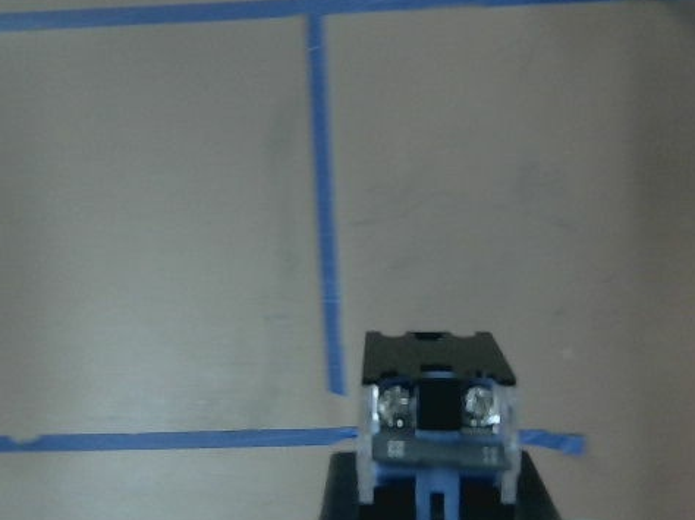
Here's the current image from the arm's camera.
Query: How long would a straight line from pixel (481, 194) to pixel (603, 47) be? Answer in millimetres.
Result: Roughly 100 millimetres
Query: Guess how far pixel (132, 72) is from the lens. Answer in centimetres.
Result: Roughly 37.5 centimetres
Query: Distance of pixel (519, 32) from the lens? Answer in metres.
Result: Roughly 0.356 metres
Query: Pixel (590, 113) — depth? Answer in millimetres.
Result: Roughly 356 millimetres
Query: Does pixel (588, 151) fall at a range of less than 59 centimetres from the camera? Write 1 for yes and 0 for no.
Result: 1
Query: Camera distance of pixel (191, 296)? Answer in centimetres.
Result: Roughly 38.3 centimetres
